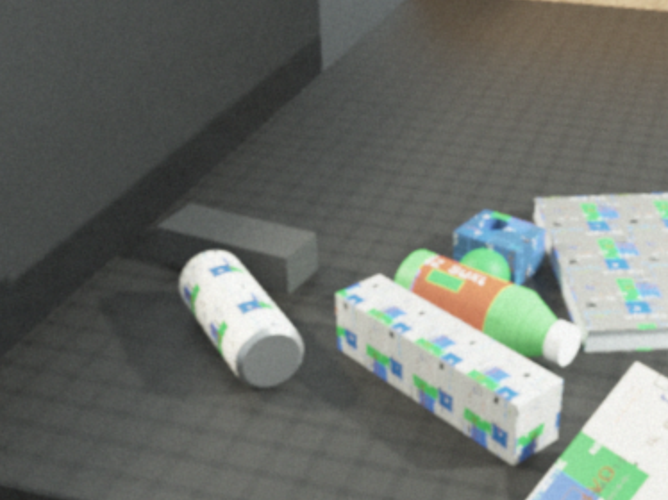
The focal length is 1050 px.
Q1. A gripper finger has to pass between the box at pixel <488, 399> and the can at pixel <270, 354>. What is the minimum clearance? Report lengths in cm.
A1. Approximately 4 centimetres.

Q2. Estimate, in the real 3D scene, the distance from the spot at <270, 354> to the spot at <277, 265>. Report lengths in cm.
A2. Approximately 14 centimetres.

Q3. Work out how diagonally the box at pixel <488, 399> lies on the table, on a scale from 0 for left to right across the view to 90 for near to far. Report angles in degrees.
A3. Approximately 52 degrees.

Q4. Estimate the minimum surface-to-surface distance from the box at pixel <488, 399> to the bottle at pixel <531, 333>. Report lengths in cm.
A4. Approximately 1 centimetre.

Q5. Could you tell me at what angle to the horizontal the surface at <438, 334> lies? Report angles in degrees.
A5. Approximately 0 degrees.

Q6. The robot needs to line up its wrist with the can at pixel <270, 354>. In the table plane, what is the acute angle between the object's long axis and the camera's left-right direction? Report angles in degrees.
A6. Approximately 65 degrees.

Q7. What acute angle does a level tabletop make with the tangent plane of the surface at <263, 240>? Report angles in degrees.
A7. Approximately 0 degrees.

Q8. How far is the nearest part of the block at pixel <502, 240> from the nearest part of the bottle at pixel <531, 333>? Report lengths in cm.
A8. Approximately 5 centimetres.

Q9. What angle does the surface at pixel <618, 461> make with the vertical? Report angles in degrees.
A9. Approximately 56 degrees.

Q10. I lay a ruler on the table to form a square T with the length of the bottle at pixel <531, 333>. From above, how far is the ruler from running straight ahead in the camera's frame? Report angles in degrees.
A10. Approximately 42 degrees.

